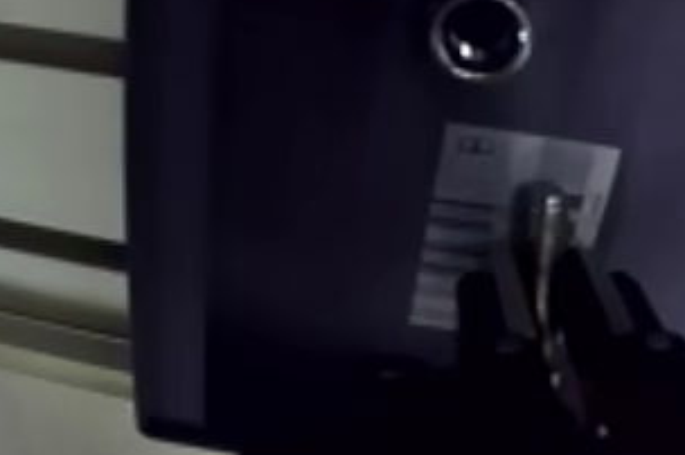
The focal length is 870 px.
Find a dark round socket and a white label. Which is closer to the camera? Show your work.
Dark round socket: pixel (478, 28), depth ≈ 15.2 cm
White label: pixel (494, 161), depth ≈ 17.3 cm
Depths: 15.2 < 17.3
Answer: dark round socket
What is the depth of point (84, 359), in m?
0.21
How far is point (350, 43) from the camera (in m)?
0.16
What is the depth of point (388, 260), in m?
0.18
